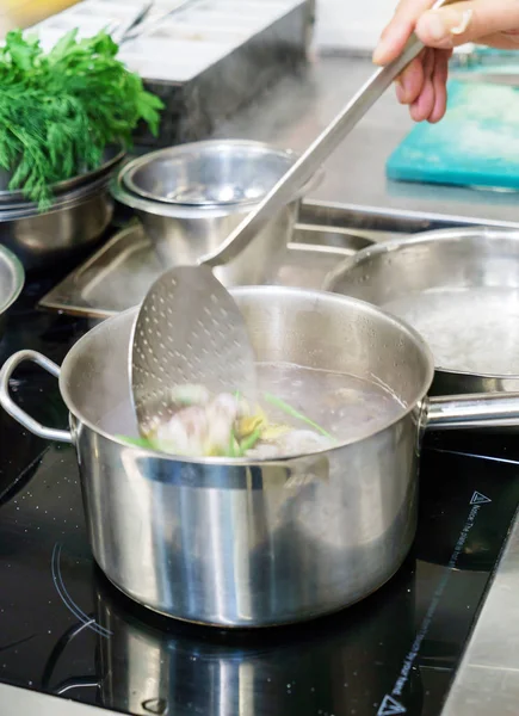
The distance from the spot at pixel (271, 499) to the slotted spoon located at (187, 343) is 16.7 cm.
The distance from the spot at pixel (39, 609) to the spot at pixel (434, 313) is 44.7 cm.
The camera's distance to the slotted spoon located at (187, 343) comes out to 98.5 cm.
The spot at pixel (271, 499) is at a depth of 85.3 cm.
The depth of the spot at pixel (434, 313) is 123.3 cm.
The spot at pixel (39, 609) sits 93.5 cm from the camera.
